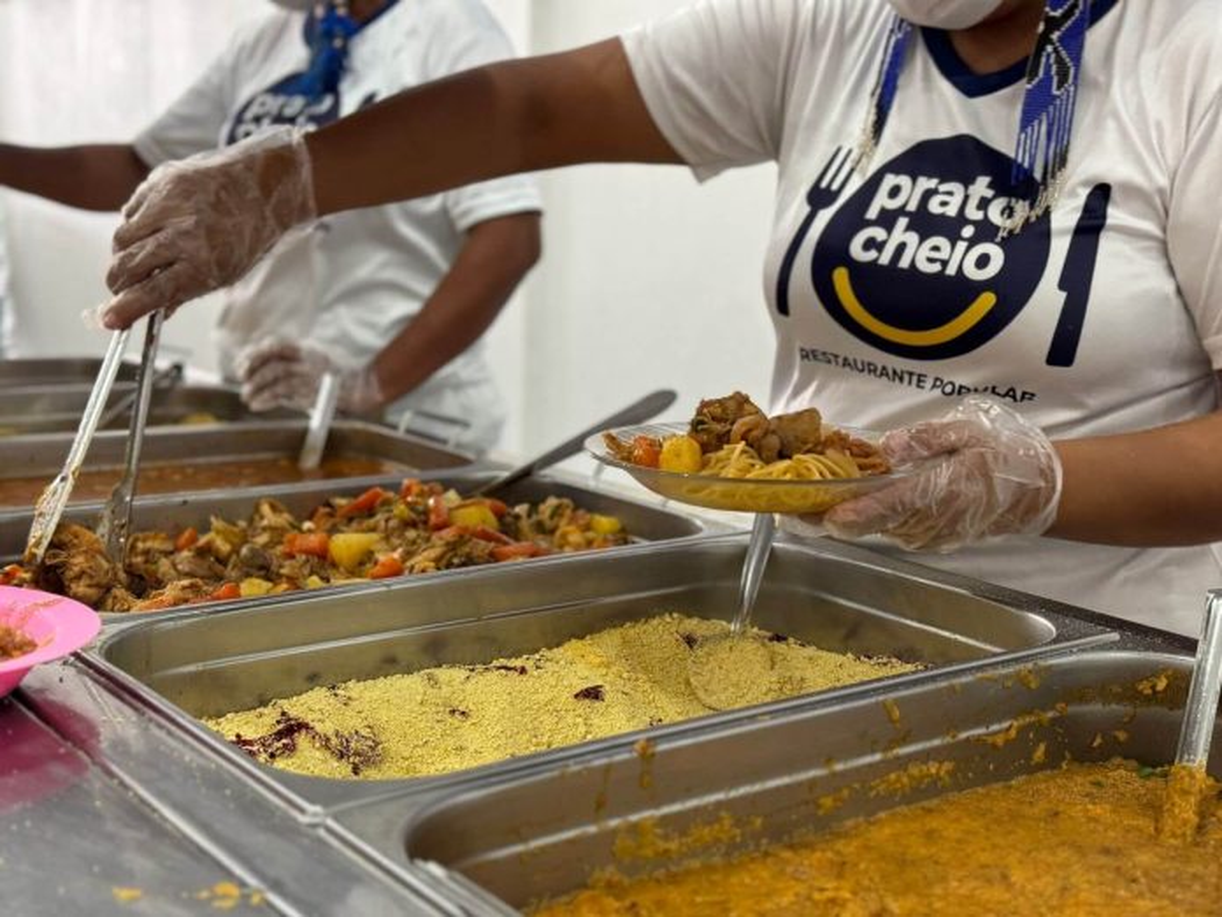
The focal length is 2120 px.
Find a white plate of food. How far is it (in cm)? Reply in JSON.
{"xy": [748, 459], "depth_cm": 118.8}
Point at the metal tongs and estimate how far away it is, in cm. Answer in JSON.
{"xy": [81, 448], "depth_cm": 131.5}
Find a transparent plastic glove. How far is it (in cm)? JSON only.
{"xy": [961, 482], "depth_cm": 120.7}
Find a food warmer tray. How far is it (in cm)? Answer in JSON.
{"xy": [546, 619], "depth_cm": 132.0}
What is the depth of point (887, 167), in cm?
140.0
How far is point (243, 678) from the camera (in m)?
1.209
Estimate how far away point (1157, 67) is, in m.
1.294
